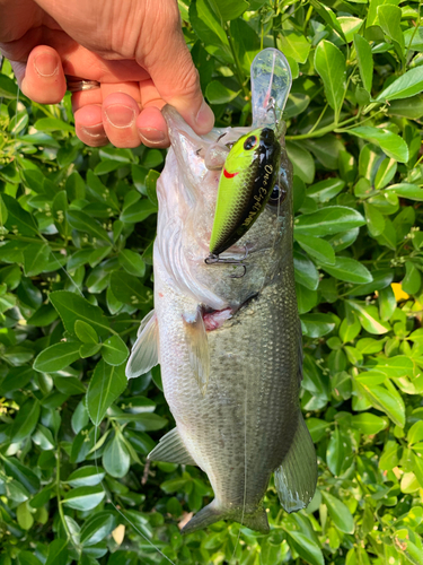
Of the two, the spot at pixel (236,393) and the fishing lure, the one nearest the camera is the fishing lure.
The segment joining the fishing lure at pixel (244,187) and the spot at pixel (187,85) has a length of 11.7 cm.
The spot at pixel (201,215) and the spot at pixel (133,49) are 11.2 cm apart.
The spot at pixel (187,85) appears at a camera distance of 28.9 cm.
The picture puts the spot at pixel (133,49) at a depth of 28.3 cm.
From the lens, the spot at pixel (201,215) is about 27.2 cm away.
